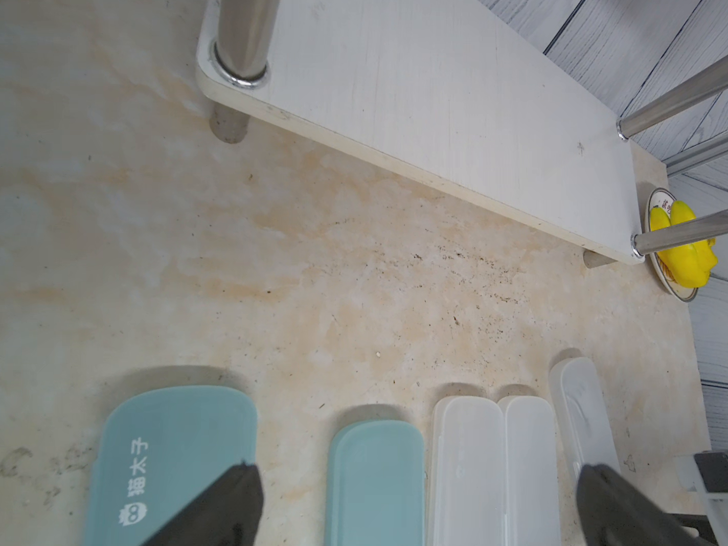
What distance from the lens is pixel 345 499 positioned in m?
0.233

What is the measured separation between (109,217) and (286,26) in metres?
0.151

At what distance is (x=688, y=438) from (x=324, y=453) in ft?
2.059

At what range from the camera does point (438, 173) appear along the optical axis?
0.262m

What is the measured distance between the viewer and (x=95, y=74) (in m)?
0.235

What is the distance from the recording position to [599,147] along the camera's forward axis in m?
0.391

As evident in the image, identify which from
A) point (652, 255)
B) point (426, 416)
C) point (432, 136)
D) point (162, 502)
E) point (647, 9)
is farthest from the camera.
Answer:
point (652, 255)

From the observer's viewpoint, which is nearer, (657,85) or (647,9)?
(647,9)

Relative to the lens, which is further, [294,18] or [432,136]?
[432,136]

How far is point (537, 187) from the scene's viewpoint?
0.317 metres

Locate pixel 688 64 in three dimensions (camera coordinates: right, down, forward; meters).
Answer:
(0.506, -0.307, 0.477)

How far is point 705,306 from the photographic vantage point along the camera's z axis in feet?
1.891

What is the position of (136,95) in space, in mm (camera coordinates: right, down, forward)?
(-141, -105, 242)

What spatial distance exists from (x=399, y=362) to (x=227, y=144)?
202 millimetres

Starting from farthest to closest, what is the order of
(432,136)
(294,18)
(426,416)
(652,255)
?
(652,255) → (426,416) → (432,136) → (294,18)

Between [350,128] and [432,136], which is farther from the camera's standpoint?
[432,136]

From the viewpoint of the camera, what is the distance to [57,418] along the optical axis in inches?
7.70

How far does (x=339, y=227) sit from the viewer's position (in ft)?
0.942

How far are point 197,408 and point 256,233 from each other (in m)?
0.111

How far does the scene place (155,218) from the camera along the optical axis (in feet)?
0.762

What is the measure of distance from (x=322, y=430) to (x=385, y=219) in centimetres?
16.8

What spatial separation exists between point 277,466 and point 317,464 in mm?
28

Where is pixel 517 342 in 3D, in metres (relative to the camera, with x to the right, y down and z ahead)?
(0.169, 0.071, 0.355)
